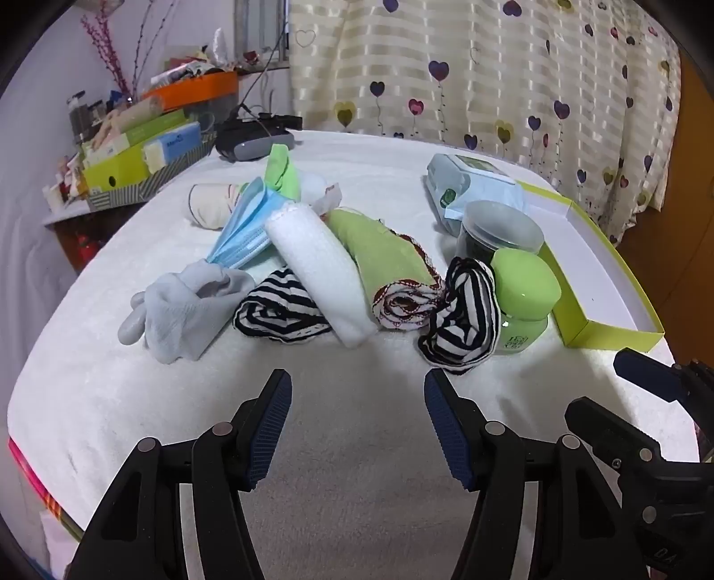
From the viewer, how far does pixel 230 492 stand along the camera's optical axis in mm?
52

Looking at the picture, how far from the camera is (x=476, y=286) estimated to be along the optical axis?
14.8cm

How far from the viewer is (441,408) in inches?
3.76

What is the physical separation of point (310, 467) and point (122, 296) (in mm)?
233

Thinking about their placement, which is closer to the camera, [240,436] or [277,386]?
[240,436]

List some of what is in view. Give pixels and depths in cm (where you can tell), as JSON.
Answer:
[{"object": "grey glove", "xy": [188, 308], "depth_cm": 14.1}, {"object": "rolled white towel", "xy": [321, 272], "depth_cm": 16.5}, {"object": "cream sock", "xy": [210, 205], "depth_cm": 23.9}, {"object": "heart-patterned curtain", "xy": [491, 67]}, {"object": "rolled green cloth", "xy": [388, 263], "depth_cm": 15.8}]

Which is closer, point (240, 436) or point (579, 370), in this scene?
point (240, 436)

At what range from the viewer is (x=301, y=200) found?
244mm

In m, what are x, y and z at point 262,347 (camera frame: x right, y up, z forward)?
(-0.062, -0.029, 0.171)

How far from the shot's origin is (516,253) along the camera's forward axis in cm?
15.6

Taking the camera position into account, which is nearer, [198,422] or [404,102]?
[198,422]

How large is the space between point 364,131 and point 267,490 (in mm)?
779

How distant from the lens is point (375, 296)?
147 millimetres

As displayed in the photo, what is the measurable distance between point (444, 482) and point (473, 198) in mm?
230

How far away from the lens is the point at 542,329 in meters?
0.149

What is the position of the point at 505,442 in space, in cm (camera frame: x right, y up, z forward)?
(4.5, -4.2, 6.6)

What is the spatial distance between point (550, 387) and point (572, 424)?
0.262 feet

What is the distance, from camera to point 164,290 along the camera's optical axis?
0.456ft
